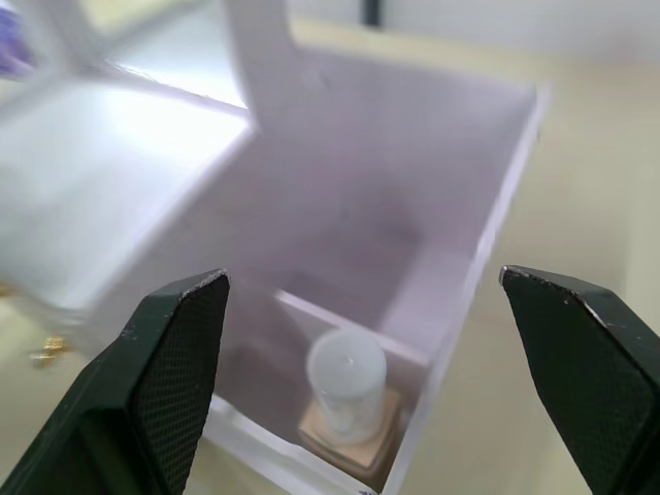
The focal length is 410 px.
### Camera distance of the tan pump bottle at pixel (349, 394)? Tell me briefly.
11.6cm from the camera.

### How far off is the point at (360, 423) from whoever took this picture? Tell me briefly.
13.1cm.

### Is the point at (160, 176) nearer the camera than the point at (536, 302), or is it the reverse? Tell me briefly.
The point at (536, 302), I think.

### Taking the point at (172, 216) as the closer one, how much farther is the point at (39, 72)? Tell me briefly.
Estimated 8.3cm.

